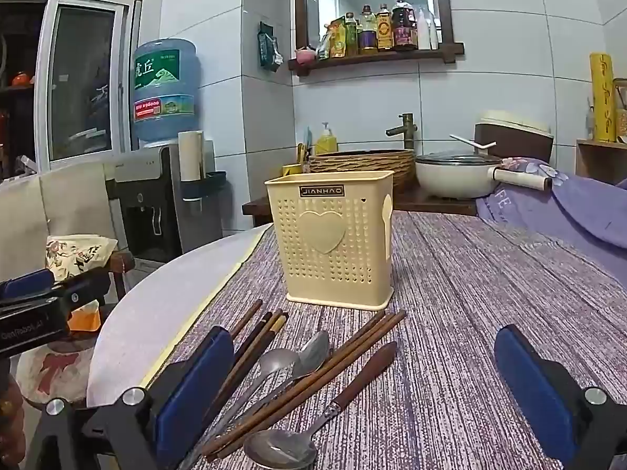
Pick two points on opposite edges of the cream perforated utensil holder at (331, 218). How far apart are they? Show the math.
Physical size ≈ 13.5 cm
Opposite edges: (277, 240), (390, 240)
Size in pixels = 390 - 277 = 113 px
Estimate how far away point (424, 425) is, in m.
0.202
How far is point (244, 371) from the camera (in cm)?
26.8
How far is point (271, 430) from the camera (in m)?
0.187
